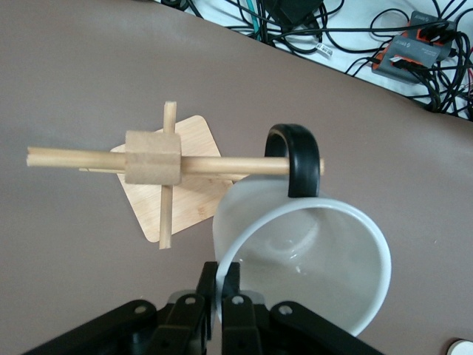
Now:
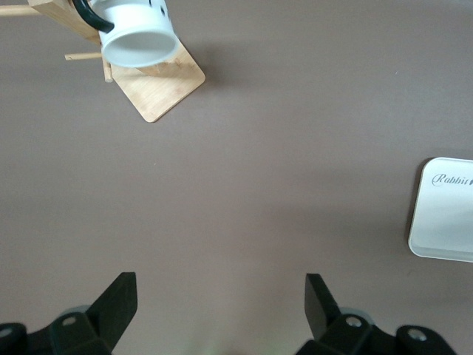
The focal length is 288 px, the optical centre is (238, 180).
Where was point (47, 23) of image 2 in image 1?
[42, 78]
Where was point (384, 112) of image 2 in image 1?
[418, 280]
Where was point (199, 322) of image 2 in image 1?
out of view
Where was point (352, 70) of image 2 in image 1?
[395, 229]
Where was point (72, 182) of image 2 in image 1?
out of view
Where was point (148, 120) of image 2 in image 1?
[150, 240]
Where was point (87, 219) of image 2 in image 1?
out of view
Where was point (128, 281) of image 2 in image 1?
on the gripper
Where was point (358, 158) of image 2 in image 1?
[385, 327]
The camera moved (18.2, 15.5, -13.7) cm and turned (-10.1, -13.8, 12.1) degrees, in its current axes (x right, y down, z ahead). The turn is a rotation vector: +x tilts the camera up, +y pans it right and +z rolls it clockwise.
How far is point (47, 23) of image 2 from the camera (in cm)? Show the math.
In image 1: (42, 78)
Lens distortion: small
With the camera's turn undone = (42, 78) rotated by (10.1, 13.8, -12.1) degrees = (102, 70)
Parallax in x = 102 - 47 = 55 px
Pixels from centre = 102 - 238 = -136 px
Depth = (focal length · move right - pixels from centre · move ahead) / parallax = (288 · 18.2 - (-136) · (-13.7)) / 55 = (5241.6 - 1863.2) / 55 = 3378.4 / 55 = 61.4 cm
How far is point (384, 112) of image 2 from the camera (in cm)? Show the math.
In image 1: (418, 280)
Lens distortion: small
With the camera's turn undone = (418, 280) rotated by (10.1, 13.8, -12.1) degrees = (540, 187)
Parallax in x = 540 - 384 = 156 px
Pixels from centre = 540 - 238 = 302 px
Depth = (focal length · move right - pixels from centre · move ahead) / parallax = (288 · 18.2 - 302 · (-13.7)) / 156 = (5241.6 - (-4137.4)) / 156 = 9379 / 156 = 60.1 cm
